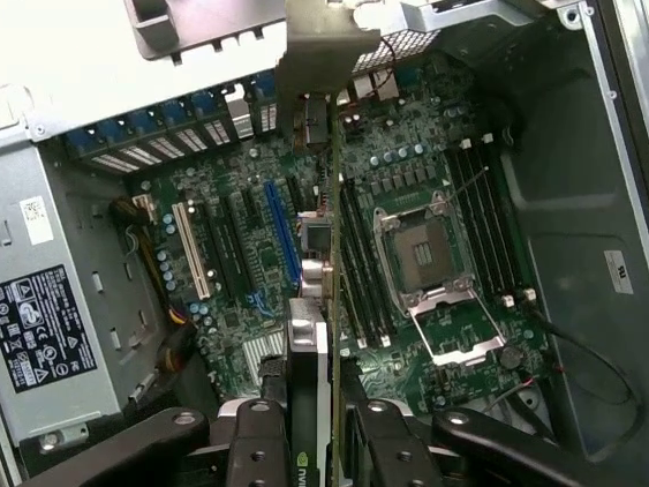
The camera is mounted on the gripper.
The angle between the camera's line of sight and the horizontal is 84°.
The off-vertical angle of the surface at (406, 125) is 88°.
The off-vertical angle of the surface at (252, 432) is 3°.
